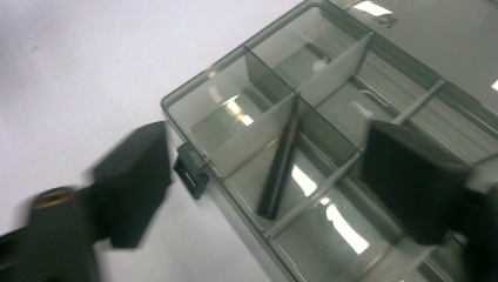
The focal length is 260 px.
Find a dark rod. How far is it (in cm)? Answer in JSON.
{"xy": [281, 170], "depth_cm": 16.0}
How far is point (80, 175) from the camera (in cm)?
18.5
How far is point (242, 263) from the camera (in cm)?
15.0
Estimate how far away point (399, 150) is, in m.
0.080
